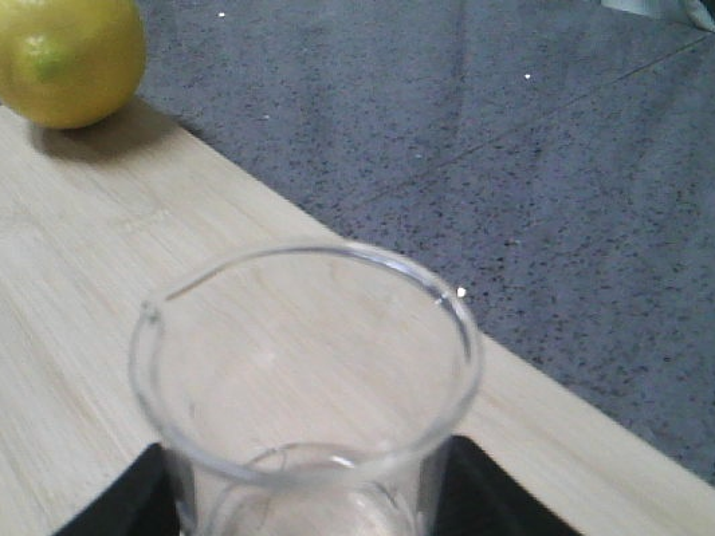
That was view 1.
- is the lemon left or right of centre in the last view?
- left
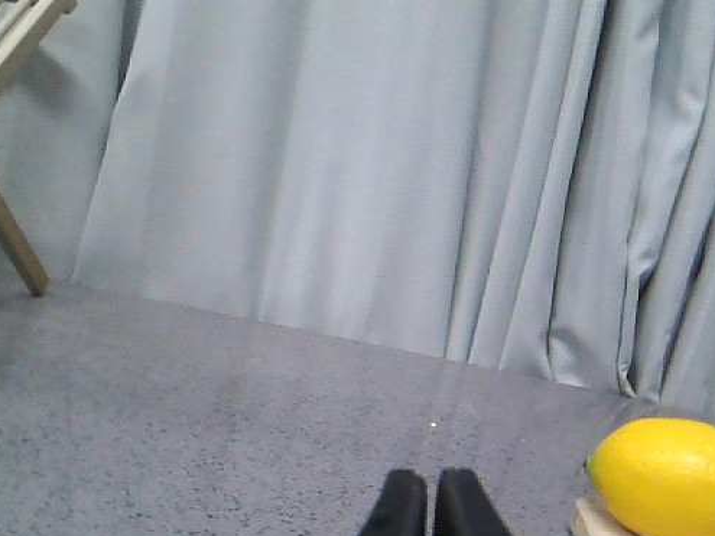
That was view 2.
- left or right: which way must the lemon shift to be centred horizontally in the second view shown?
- left
